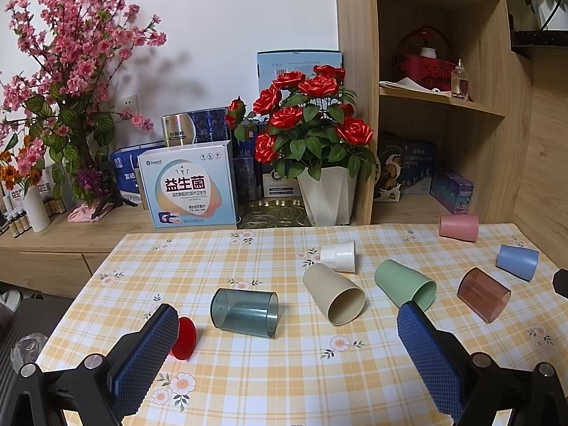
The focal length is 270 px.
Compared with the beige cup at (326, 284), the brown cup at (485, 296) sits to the right in the photo.
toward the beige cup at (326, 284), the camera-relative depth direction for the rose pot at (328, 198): closer
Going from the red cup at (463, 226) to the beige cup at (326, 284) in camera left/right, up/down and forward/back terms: 39.1 cm left, 9.1 cm down and 17.3 cm back.
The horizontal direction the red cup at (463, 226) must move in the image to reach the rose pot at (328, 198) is left.
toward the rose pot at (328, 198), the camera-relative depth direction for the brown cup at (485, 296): farther
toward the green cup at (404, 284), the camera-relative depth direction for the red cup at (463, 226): closer
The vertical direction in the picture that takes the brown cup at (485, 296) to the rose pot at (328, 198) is up.
